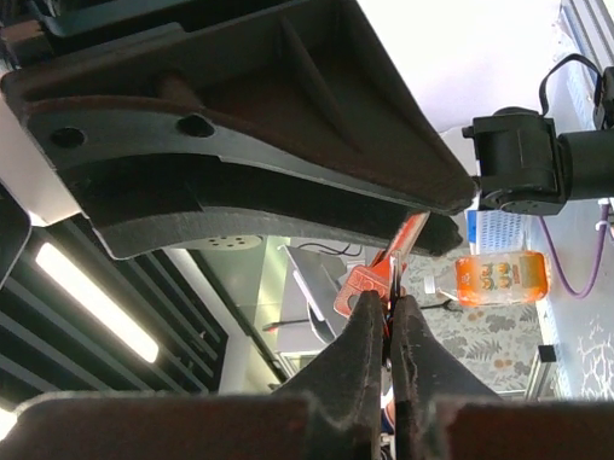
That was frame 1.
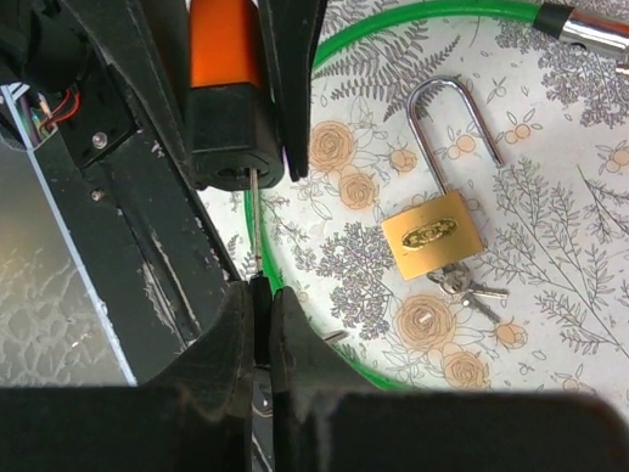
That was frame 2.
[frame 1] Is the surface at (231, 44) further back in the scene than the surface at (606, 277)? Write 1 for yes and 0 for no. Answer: 0
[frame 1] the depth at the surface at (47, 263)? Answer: Approximately 3274 mm.
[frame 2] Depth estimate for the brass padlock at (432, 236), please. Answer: Maybe 363 mm.
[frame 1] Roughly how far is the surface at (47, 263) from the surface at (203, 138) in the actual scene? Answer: Straight line: 3444 mm.
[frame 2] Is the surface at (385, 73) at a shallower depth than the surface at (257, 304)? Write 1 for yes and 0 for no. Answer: 0
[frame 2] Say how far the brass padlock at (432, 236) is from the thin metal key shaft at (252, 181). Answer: ~248 mm
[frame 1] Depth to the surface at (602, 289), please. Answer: Depth: 538 mm.
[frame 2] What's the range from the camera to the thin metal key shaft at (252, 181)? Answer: The thin metal key shaft at (252, 181) sits about 134 mm away.
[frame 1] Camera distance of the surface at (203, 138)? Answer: 152 mm.
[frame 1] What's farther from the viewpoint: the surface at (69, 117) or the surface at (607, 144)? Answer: That's the surface at (607, 144).
